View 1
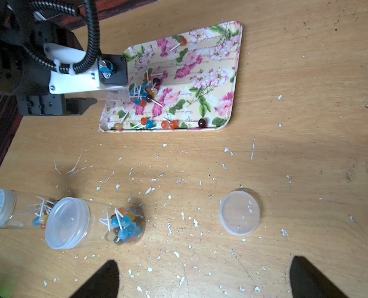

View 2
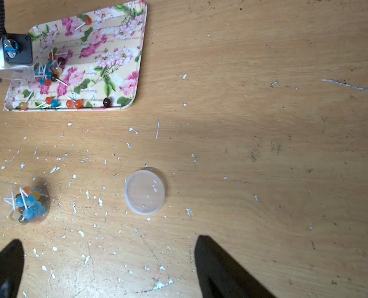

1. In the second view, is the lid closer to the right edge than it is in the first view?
no
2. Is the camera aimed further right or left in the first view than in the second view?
left
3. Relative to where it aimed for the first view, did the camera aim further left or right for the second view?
right
